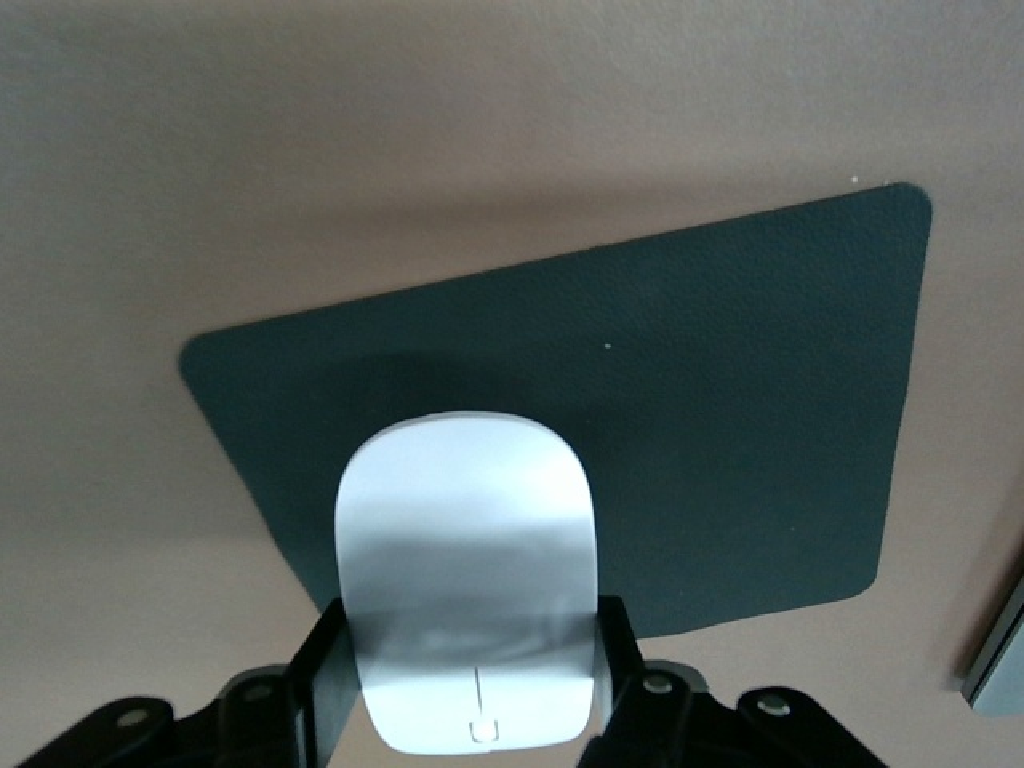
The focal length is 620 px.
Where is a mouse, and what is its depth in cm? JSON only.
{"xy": [468, 543], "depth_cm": 14.3}
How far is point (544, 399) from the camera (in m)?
0.186
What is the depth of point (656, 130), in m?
0.150
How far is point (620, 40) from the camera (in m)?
0.139
